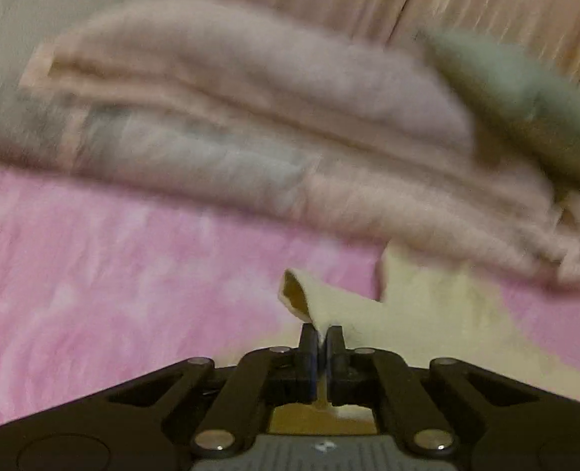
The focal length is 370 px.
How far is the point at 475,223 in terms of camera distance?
0.43 meters

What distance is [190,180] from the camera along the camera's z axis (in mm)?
365

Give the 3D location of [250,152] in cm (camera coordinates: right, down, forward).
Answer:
(-4.0, -8.4, 37.2)

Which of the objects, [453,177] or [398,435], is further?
[453,177]

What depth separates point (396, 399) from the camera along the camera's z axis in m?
0.07

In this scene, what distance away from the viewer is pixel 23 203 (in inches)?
12.42

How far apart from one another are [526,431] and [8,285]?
341 mm

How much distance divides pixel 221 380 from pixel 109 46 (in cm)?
36.5

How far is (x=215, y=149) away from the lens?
36.3 centimetres

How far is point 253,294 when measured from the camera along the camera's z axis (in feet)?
1.06

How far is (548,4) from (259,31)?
1.39 metres

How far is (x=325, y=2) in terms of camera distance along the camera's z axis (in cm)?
107.8

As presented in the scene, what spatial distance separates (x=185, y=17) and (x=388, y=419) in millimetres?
411

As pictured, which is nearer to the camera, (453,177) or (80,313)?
(80,313)

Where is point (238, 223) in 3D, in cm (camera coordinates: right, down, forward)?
(-5.4, -1.3, 39.1)

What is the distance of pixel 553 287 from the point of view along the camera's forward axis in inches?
18.92

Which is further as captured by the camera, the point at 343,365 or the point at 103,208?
the point at 103,208
